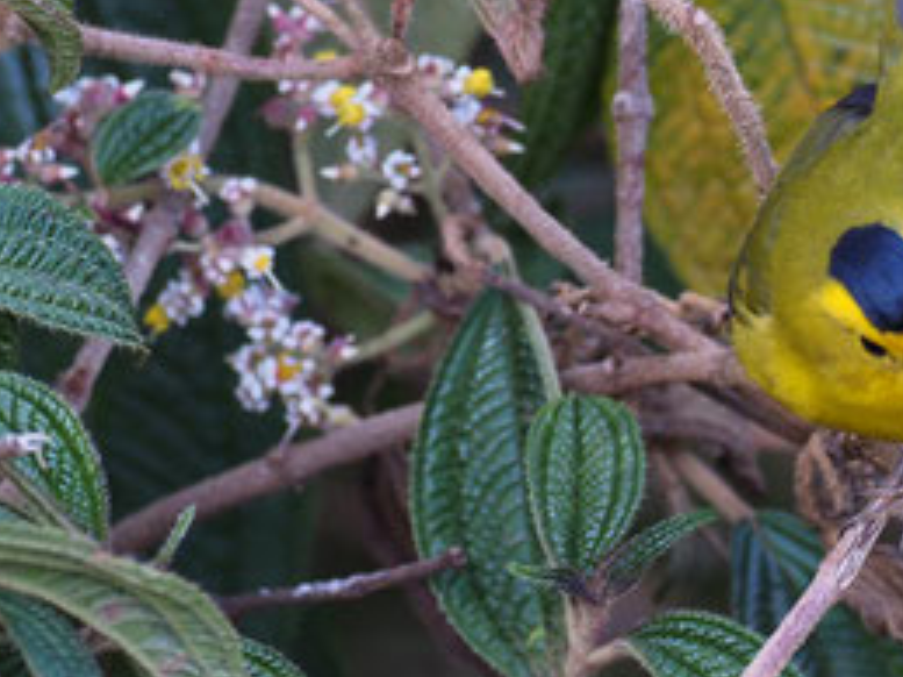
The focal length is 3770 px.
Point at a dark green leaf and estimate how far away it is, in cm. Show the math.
Pixel: (489, 493)
Edges: (475, 301), (503, 675)
Size in the image = √((503 − 475)² + (675 − 301)²) = 375 px
Physical size ≈ 5.2 cm
Depth = focal length × physical size ÷ size in the image = 3770 × 5.2 ÷ 375 = 52.3 cm
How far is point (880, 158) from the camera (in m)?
0.598
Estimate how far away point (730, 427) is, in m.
0.557
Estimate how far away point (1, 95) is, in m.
0.572
